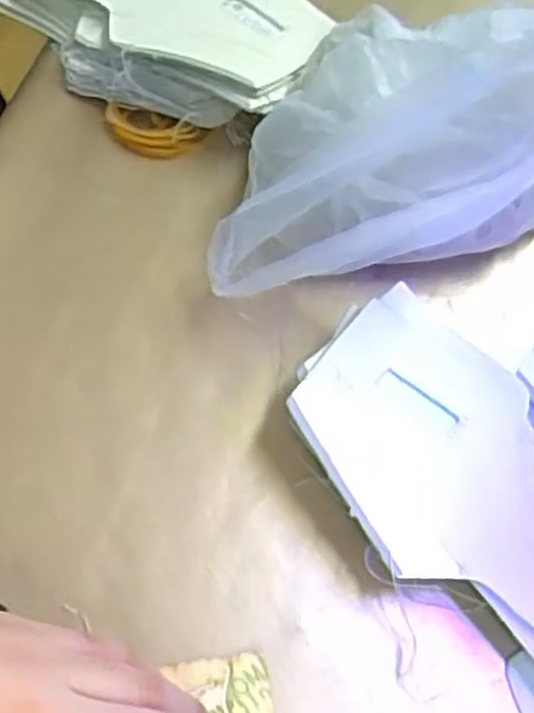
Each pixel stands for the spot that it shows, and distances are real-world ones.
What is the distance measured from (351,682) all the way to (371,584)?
0.129 ft

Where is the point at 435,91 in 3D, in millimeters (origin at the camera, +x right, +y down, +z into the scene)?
(58, -93, 295)

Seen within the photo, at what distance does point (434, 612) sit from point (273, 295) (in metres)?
0.15

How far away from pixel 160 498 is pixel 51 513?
4.6 cm

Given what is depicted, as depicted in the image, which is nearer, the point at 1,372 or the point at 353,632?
the point at 353,632

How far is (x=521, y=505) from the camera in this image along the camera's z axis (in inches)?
12.40

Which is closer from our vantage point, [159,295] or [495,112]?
[495,112]

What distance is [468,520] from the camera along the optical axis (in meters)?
0.31

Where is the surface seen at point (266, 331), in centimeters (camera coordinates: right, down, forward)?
(-0.1, -1.0, 36.4)

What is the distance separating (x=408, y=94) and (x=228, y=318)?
0.401 ft

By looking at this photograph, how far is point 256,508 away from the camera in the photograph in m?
0.33

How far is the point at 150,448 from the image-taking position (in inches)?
13.37

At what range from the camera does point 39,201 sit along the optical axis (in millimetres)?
388

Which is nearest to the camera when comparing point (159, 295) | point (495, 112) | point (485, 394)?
point (495, 112)

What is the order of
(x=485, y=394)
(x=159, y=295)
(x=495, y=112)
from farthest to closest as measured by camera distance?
(x=159, y=295) > (x=485, y=394) > (x=495, y=112)

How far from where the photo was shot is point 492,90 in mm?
284

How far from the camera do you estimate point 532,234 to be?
0.39 metres

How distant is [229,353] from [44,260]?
0.10 meters

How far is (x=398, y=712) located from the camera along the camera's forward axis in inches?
11.63

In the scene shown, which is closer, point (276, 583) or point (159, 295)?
point (276, 583)

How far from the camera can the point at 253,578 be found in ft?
1.03

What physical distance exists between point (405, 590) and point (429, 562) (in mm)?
21

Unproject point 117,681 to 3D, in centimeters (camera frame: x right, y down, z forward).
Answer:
(-4.9, 10.7, 24.8)
